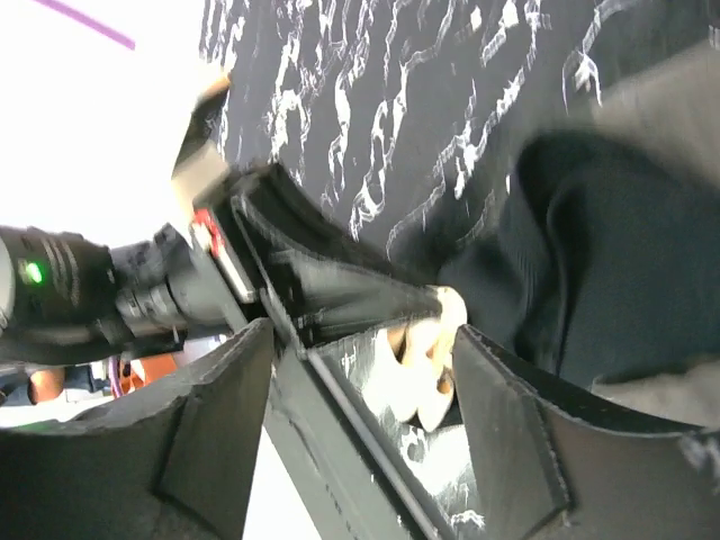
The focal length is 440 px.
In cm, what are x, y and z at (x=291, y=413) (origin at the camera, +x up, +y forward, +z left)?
(-13.5, 42.7, 7.0)

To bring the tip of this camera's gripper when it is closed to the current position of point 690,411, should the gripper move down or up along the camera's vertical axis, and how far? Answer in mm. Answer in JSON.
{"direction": "down", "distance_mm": 32}

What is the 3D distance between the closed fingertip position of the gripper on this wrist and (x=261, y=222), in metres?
0.09

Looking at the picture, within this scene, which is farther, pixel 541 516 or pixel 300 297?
pixel 300 297

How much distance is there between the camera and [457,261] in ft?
0.83

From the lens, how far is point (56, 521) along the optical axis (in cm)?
5.1

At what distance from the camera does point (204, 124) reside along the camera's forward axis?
8.32 inches

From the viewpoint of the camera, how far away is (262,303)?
8.85 inches

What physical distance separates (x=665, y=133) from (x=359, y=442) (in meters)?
0.29

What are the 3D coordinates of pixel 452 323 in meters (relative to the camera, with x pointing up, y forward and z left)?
(-0.026, 0.236, -0.047)

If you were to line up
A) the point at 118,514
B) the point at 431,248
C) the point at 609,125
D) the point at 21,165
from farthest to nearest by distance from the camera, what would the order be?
the point at 21,165, the point at 431,248, the point at 609,125, the point at 118,514

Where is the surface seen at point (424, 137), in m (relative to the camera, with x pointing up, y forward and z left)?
(0.083, 0.266, -0.036)

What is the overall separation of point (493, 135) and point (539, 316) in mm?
96

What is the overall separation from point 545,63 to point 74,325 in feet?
0.86

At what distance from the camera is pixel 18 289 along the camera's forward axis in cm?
18.7

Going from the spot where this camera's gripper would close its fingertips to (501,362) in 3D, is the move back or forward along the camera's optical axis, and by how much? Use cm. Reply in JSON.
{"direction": "back", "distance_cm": 4.6}

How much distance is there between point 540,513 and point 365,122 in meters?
0.28

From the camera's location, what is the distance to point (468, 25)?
234 millimetres

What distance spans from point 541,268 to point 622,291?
38 millimetres

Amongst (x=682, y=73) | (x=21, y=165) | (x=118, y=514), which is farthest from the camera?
(x=21, y=165)

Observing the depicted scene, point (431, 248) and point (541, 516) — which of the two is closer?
point (541, 516)

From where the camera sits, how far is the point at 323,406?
0.38 metres

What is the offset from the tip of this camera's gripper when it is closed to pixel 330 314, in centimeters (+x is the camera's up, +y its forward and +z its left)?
(-0.2, 8.9, 1.7)

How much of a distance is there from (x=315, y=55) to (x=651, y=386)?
0.32 meters

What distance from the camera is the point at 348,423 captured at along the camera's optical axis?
365 mm

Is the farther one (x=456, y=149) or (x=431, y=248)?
(x=431, y=248)

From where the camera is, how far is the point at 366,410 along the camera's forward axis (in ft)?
1.17
